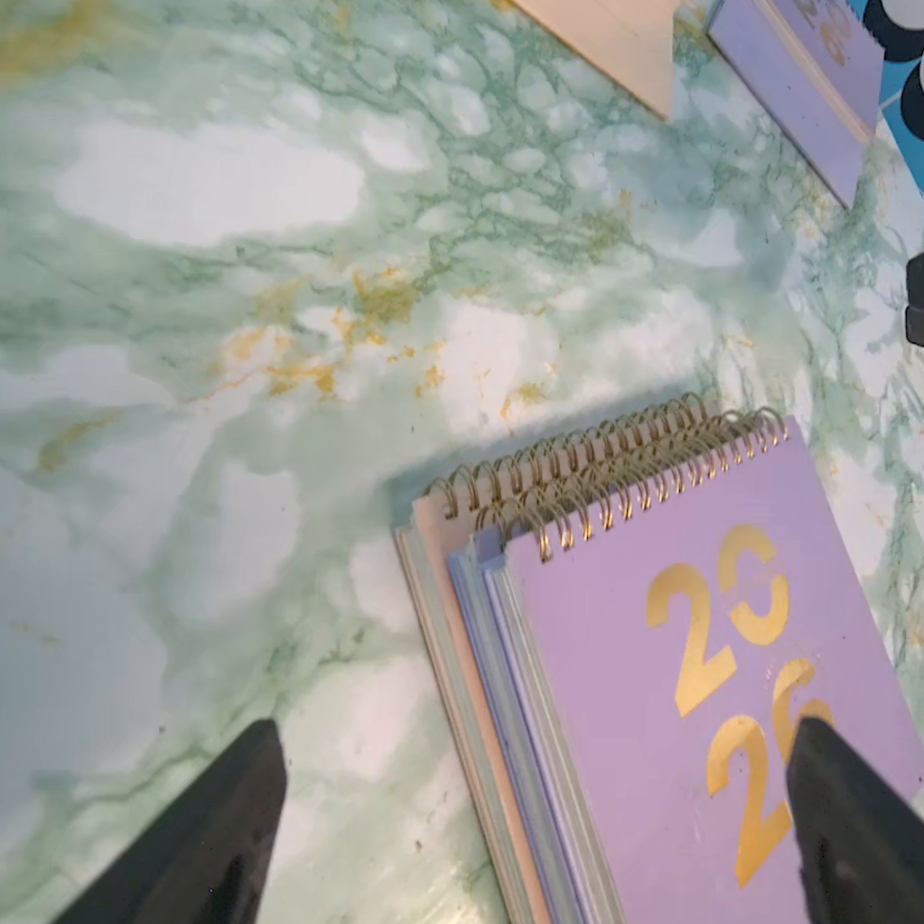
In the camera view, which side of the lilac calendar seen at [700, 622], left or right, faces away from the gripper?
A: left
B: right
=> B
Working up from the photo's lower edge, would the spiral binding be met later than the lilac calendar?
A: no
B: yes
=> B
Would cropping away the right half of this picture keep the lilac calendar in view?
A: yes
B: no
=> B
